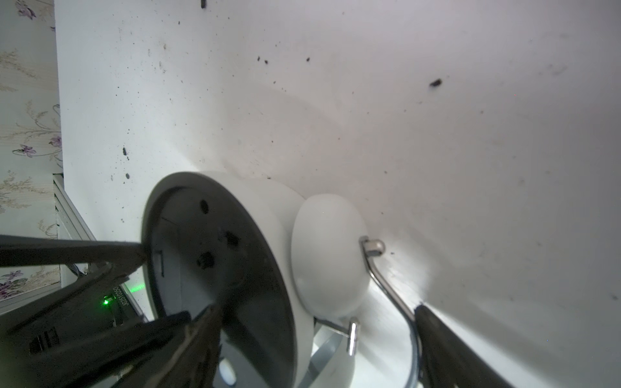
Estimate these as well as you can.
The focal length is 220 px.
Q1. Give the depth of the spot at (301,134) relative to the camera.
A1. About 12.4 centimetres.

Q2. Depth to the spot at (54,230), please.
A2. About 45.8 centimetres.

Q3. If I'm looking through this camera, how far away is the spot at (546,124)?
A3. About 7.4 centimetres.

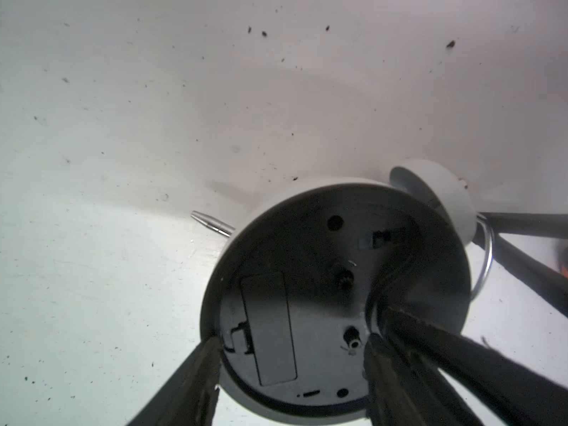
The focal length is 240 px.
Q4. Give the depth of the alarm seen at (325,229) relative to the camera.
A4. About 8.8 centimetres.

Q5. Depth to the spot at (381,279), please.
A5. About 9.6 centimetres.

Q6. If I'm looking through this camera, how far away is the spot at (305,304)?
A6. About 9.7 centimetres.

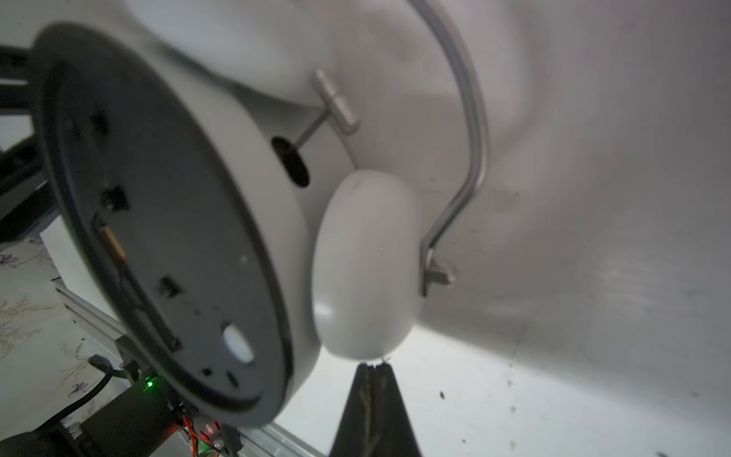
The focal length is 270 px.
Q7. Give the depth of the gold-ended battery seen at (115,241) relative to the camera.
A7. About 8.9 centimetres.

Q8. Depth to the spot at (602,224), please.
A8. About 7.1 centimetres.

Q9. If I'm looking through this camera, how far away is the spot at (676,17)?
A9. About 5.3 centimetres.

